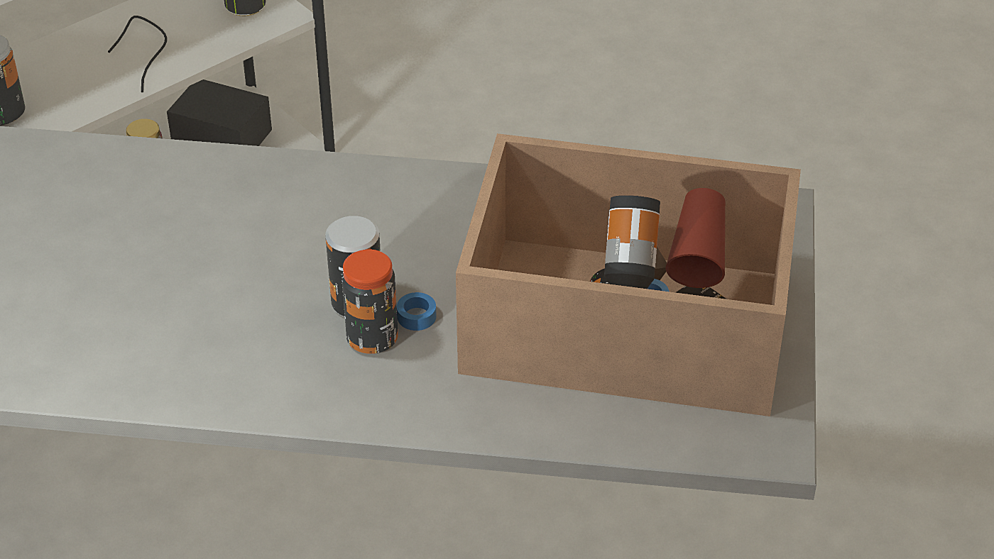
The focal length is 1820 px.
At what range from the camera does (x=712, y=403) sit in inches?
85.76

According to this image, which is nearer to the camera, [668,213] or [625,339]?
[625,339]

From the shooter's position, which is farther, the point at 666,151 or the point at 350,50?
the point at 350,50

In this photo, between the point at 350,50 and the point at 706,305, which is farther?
the point at 350,50

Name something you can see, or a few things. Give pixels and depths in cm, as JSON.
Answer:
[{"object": "bottle", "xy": [632, 241], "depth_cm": 214.7}]

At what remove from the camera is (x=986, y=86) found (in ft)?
11.964

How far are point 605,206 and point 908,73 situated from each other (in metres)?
1.552

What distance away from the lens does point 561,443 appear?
2.144m

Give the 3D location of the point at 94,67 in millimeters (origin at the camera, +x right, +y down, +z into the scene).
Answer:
(-698, -367, 3161)

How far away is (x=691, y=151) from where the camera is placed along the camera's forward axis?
349.8cm

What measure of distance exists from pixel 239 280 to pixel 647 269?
0.545 m

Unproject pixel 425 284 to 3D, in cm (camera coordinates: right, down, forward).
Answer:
(-9.2, 0.6, 234.1)

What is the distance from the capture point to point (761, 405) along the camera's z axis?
216.4 centimetres

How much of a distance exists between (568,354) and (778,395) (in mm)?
262

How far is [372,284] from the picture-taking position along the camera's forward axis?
2166 millimetres

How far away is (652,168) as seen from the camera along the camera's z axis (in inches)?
89.29

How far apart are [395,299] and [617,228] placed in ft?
0.936

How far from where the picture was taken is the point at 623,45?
3.747 meters
